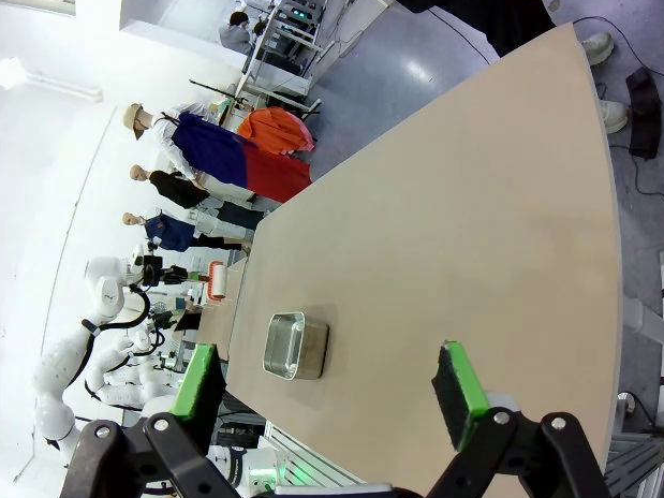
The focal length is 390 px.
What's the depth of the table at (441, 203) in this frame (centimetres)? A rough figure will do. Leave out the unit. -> 52
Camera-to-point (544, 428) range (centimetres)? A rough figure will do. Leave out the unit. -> 8
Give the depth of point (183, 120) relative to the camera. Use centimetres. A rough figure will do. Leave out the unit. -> 229
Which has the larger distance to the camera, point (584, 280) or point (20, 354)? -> point (20, 354)
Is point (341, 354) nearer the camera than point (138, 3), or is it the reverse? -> point (341, 354)
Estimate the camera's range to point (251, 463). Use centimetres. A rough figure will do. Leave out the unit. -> 99
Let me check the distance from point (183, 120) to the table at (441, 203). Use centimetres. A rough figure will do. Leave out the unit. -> 222
